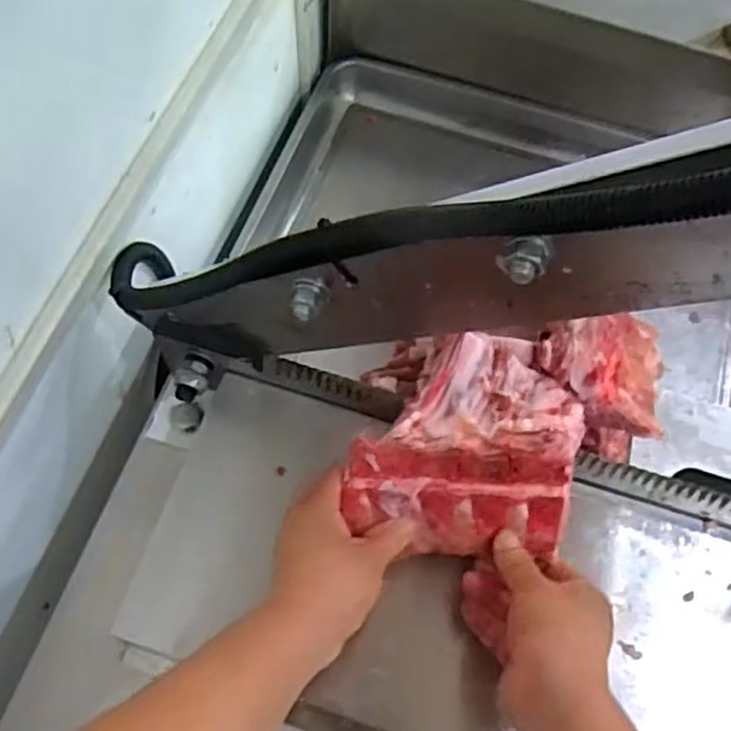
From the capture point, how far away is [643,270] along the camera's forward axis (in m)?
0.35

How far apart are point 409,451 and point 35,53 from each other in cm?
33.1

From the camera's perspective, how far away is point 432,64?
0.96 metres

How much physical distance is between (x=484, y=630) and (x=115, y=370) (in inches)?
16.38

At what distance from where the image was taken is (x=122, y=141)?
0.56 metres

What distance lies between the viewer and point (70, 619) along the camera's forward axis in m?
0.55

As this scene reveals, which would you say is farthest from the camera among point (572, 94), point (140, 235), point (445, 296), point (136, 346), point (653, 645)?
point (572, 94)

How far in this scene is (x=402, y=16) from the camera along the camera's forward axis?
3.091ft

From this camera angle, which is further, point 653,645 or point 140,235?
point 140,235

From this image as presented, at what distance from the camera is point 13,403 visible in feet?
1.71

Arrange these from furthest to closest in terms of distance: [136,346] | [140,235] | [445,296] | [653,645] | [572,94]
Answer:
1. [572,94]
2. [136,346]
3. [140,235]
4. [653,645]
5. [445,296]

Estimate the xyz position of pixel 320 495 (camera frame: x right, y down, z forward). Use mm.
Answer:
(-29, 83, 475)

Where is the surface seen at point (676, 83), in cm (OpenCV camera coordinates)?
(35.6, -32.2, 85.5)

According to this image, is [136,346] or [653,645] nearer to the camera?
[653,645]

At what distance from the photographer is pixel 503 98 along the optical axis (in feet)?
3.12

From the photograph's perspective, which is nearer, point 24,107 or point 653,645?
point 24,107

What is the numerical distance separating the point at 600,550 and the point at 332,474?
0.22 metres

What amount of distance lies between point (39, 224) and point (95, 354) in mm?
174

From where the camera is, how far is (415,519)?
484 millimetres

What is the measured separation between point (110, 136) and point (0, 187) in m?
0.12

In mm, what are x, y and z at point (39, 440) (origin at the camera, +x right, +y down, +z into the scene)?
(-260, 60, 594)

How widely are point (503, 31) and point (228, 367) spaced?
60.2 centimetres

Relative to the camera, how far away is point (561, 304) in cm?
38.6
